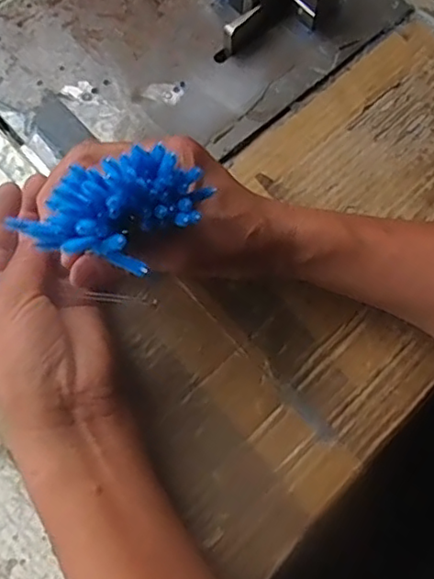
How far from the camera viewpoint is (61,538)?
34.4cm

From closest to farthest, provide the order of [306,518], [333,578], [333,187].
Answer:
[306,518] → [333,187] → [333,578]

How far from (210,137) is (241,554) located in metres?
0.276

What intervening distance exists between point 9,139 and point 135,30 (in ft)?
0.440

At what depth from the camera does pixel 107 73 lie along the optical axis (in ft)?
1.541

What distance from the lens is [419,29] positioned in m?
0.484

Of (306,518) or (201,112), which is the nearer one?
(306,518)

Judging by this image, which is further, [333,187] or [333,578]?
[333,578]

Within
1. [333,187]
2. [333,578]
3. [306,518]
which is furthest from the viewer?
[333,578]

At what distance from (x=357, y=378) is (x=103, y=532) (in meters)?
0.179

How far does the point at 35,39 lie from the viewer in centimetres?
47.9

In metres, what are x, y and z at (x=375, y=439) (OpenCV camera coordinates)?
(0.101, 0.091, 0.404)

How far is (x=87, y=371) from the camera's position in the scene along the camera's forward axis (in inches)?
14.14

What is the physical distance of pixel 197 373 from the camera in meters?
0.416

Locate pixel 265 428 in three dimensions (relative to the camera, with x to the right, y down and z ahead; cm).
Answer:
(3.2, 8.5, 40.8)

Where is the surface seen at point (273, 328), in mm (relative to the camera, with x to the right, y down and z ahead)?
(39, 23, 423)

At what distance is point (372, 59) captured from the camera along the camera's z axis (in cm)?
47.5

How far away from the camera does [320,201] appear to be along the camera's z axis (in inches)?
17.45

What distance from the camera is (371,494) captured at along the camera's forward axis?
0.578m

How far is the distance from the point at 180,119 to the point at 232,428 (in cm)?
22.4

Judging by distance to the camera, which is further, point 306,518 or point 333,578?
point 333,578

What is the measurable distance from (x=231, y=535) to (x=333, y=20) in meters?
0.386

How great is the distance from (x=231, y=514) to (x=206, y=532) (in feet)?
0.058
